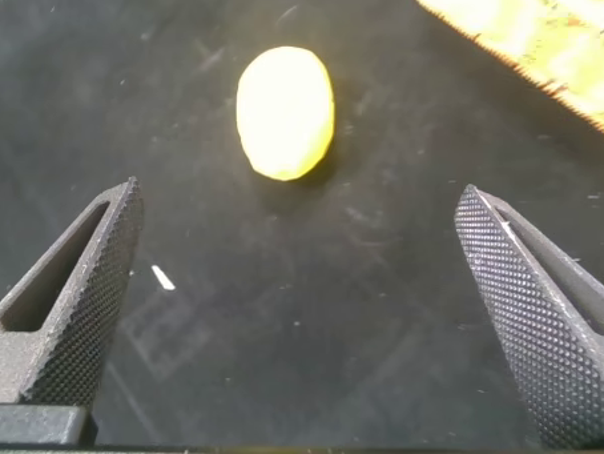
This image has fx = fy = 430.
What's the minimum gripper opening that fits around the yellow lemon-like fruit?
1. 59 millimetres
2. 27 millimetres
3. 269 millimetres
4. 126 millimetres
1
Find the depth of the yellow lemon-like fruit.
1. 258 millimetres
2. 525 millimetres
1
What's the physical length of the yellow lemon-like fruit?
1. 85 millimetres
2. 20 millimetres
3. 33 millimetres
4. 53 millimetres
1
